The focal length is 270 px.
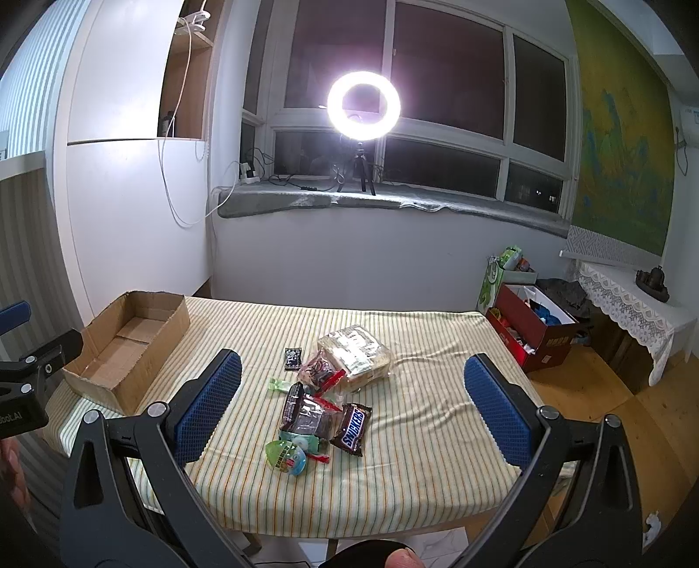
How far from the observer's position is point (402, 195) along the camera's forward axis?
1.04 metres

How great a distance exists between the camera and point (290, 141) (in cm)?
145.0

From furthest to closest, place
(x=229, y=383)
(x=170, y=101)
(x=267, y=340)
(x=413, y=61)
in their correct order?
(x=413, y=61)
(x=170, y=101)
(x=267, y=340)
(x=229, y=383)

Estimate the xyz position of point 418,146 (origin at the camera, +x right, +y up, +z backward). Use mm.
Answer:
(406, 793, -1467)

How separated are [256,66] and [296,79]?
0.27m

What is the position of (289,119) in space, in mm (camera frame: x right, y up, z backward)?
(-362, 924, -1362)

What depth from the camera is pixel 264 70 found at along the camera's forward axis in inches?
47.00

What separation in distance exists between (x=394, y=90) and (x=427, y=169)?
2.676 feet

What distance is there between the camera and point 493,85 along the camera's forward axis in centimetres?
128.1

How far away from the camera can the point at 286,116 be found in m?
1.35

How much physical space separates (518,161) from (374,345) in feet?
5.87

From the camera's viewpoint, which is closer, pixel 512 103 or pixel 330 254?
pixel 330 254

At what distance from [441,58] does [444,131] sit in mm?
535

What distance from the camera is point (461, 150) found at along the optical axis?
1.47 m

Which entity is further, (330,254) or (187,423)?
(330,254)

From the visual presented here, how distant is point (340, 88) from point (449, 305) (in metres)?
0.93

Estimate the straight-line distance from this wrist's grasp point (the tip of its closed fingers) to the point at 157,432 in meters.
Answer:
0.10

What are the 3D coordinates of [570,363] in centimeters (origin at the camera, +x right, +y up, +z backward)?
(81.9, -32.6, -71.8)

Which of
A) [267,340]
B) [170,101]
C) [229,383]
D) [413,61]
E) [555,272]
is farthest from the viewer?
[413,61]

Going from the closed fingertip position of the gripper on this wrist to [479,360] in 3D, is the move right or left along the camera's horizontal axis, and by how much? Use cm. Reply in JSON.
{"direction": "right", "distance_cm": 5.0}

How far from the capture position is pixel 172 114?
65.3cm

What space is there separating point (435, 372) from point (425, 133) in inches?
58.50

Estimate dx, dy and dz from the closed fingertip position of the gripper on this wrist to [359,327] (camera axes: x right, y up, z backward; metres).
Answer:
(0.012, -0.045, -0.303)

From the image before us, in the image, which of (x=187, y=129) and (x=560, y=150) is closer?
(x=187, y=129)

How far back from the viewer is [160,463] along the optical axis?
0.04m

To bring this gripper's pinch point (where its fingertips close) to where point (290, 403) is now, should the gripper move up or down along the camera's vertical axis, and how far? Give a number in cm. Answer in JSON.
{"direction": "down", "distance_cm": 11.2}

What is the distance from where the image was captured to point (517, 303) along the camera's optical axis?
0.78m
